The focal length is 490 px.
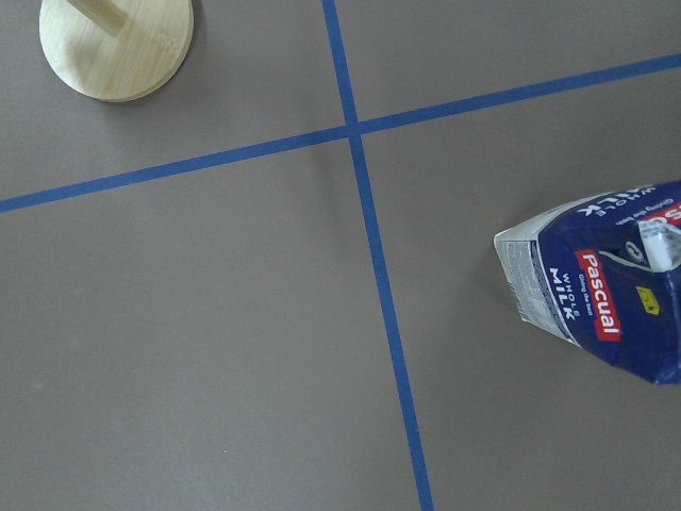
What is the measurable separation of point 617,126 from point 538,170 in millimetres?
67

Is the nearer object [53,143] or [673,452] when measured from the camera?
[673,452]

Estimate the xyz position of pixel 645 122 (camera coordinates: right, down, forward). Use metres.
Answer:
(0.230, -0.103, 0.373)

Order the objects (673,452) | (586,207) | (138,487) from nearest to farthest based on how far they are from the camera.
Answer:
(586,207) < (673,452) < (138,487)

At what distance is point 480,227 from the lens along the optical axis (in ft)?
1.260

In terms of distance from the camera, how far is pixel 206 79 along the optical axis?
399mm

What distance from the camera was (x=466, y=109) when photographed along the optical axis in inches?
15.10

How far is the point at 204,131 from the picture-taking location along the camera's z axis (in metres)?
0.400

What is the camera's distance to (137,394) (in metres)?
0.407

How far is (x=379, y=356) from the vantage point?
39.1 centimetres

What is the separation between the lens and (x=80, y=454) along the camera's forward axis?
0.412 meters

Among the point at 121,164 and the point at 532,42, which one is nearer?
the point at 532,42

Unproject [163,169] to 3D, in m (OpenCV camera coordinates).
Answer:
(-0.145, -0.072, 0.403)

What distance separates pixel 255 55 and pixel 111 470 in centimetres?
35.9

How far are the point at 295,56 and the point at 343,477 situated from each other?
0.337 meters

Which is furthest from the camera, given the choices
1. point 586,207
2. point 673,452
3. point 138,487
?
point 138,487

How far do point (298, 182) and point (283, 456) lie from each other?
0.220 metres

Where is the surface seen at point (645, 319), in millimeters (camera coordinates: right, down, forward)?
(127, 26, 206)

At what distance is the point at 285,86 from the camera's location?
39.4 cm

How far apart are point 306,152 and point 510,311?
202mm

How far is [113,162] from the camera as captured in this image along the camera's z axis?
0.406 metres
